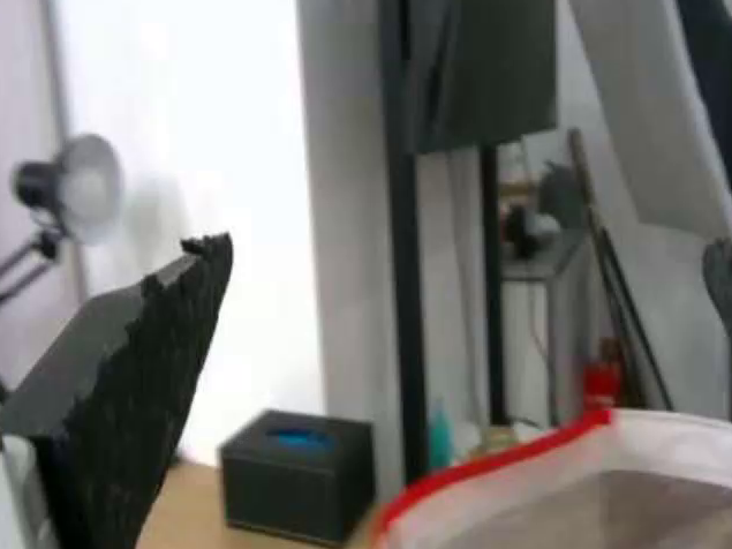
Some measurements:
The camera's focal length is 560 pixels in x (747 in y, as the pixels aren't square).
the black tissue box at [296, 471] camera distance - 778 mm.
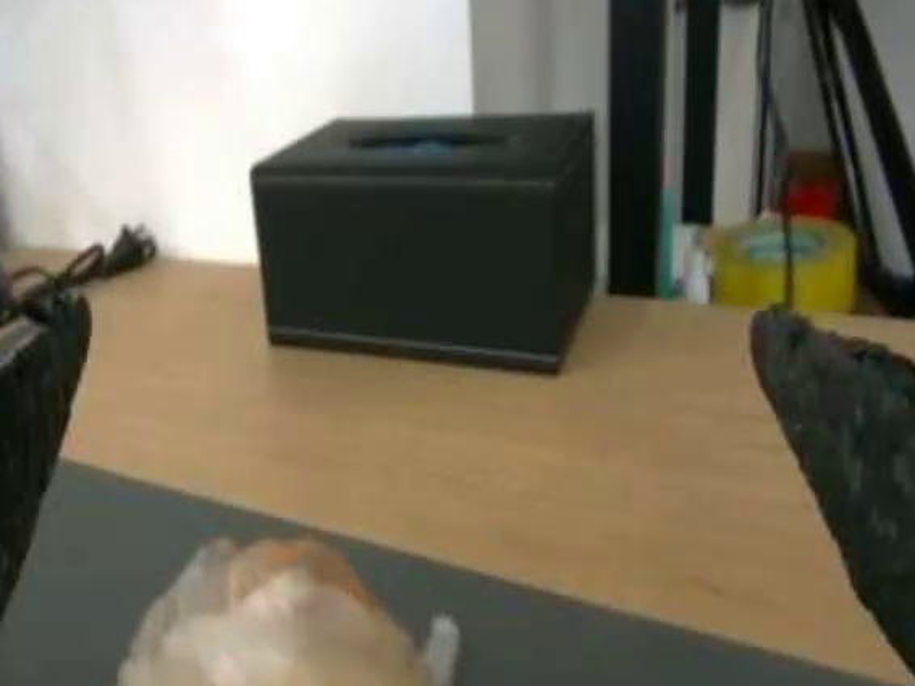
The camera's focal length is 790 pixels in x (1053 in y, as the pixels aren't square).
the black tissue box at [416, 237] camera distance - 481 mm.
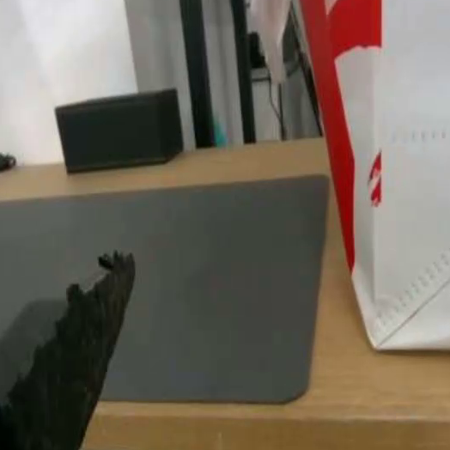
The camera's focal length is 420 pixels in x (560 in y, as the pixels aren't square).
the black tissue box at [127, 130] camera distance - 780 mm.
